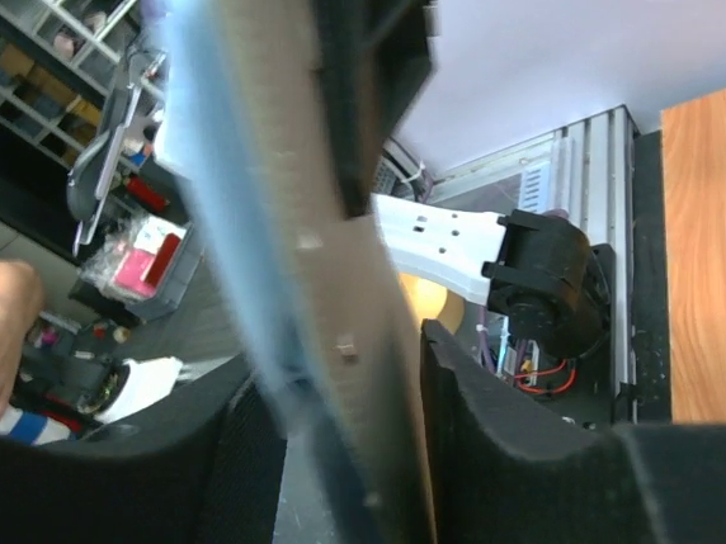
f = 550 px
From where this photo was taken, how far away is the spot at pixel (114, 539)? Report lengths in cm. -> 5.4
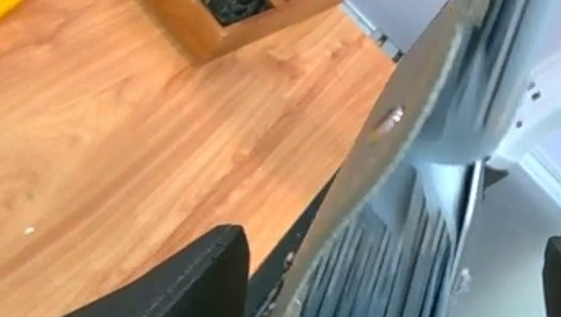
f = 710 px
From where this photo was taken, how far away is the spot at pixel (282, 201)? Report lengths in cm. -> 64.5
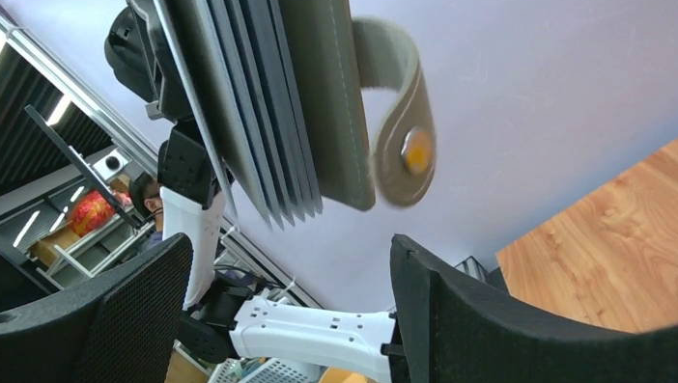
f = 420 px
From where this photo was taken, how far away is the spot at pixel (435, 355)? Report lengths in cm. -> 10.0
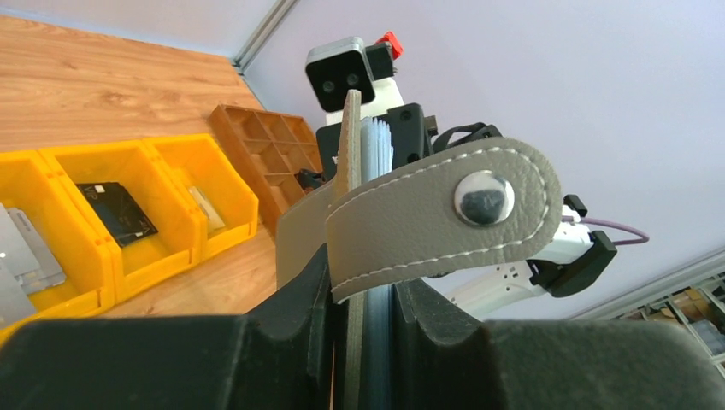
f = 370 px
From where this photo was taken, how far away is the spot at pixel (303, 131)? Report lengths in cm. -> 93.3
